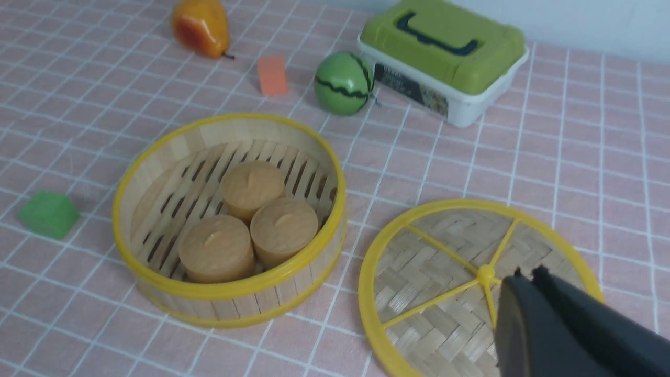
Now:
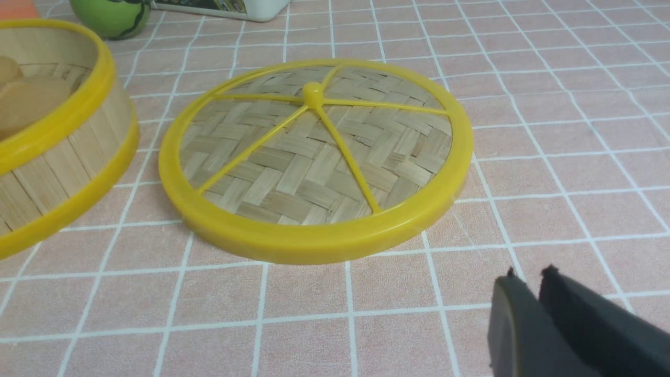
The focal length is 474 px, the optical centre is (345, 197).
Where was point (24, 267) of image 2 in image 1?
[262, 340]
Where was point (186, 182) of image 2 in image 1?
[375, 312]
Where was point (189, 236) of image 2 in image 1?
[368, 355]
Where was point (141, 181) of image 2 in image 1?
[342, 286]
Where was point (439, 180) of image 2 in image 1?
out of view
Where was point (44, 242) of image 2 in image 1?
[275, 320]
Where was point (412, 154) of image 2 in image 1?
hidden
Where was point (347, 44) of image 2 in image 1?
[526, 182]
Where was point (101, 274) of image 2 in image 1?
[309, 366]
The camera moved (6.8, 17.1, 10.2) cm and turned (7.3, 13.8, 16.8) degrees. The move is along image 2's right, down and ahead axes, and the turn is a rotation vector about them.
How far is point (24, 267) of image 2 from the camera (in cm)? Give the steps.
Same point in image 1: (262, 340)
Lens distortion: small
Without the rotation = (262, 340) rotated by (-7.3, -13.8, -16.8) degrees = (192, 459)
Shift in y = 459 − 267 = 192 px
Pixels from centre = 459 − 197 = 262 px
Depth = (focal length × move down − pixels from centre × move ahead) / shift = (474 × 17.1 − 262 × 10.2) / 192 = (8105.4 − 2672.4) / 192 = 5433 / 192 = 28.3 cm
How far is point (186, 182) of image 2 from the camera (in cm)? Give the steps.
Same point in image 1: (375, 312)
Lens distortion: small
Without the rotation = (375, 312) rotated by (-7.3, -13.8, -16.8) degrees = (303, 381)
Shift in y = 381 − 182 = 199 px
Pixels from centre = 381 − 197 = 184 px
Depth = (focal length × move down − pixels from centre × move ahead) / shift = (474 × 17.1 − 184 × 10.2) / 199 = (8105.4 − 1876.8) / 199 = 6228.6 / 199 = 31.3 cm
